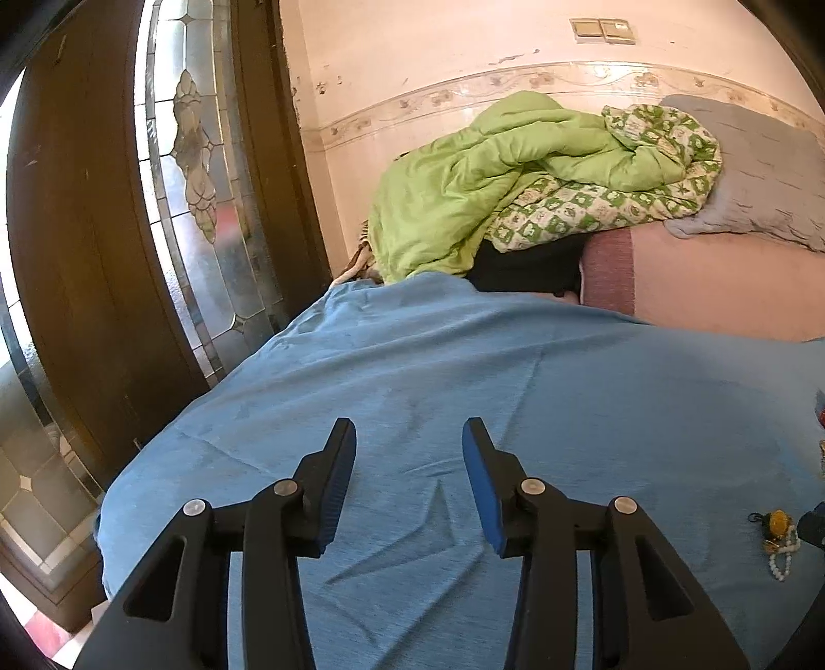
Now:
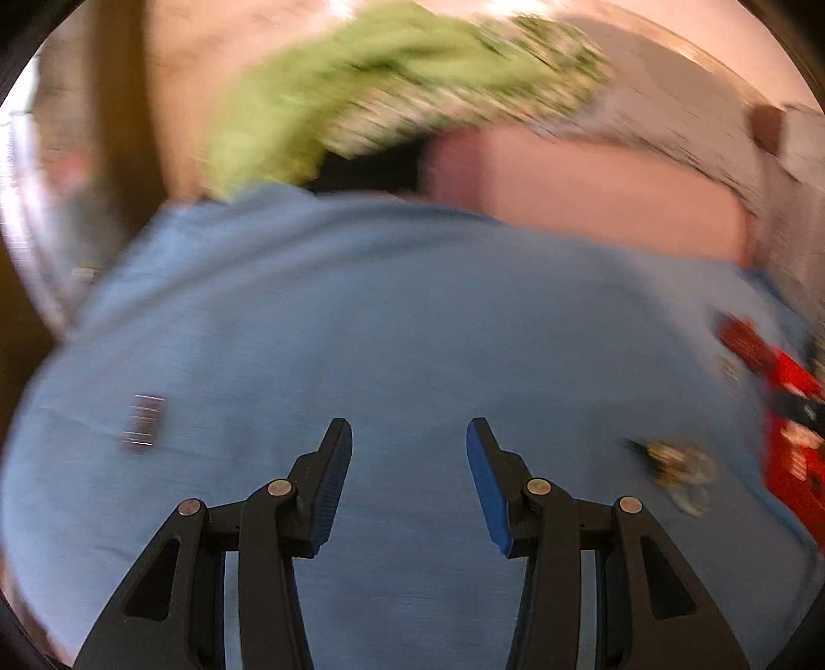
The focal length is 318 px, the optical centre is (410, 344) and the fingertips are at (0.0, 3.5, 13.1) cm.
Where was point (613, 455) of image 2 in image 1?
[726, 531]
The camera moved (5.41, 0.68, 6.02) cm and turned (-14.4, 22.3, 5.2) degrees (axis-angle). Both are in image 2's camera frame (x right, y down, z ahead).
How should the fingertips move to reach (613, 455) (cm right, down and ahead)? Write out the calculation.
In image 1: (726, 531)
Lens distortion: too large to triangulate
Depth ≈ 18.4 cm
Right of the camera ≈ 14.7 cm
Down from the camera ≈ 8.0 cm
From the fingertips = (right, down, depth) - fingertips = (14.7, 8.0, 18.4) - (0.0, 3.5, 13.1) = (14.7, 4.5, 5.3) cm
Between the fingers? no
